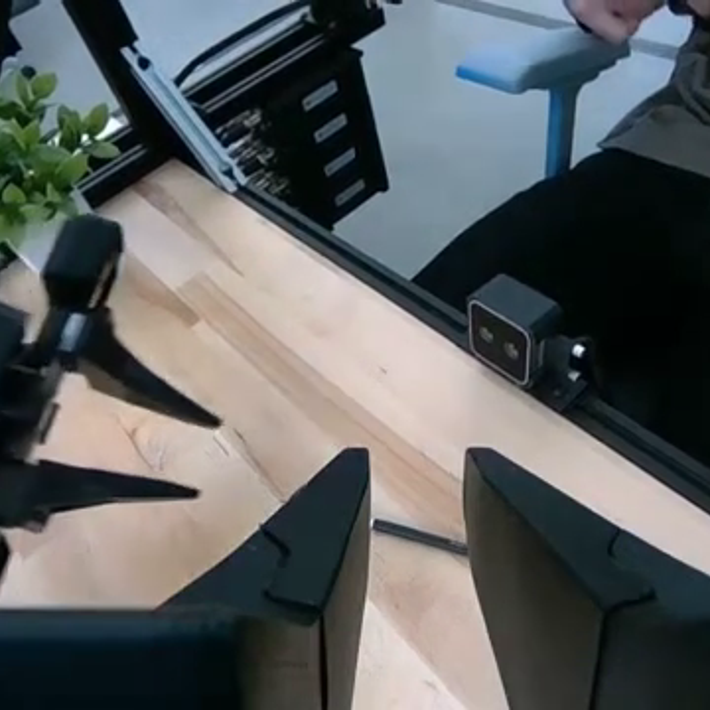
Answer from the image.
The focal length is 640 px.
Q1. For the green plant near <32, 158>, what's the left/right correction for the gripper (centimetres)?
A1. 23.7 left

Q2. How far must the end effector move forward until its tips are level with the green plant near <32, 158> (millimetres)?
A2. 360

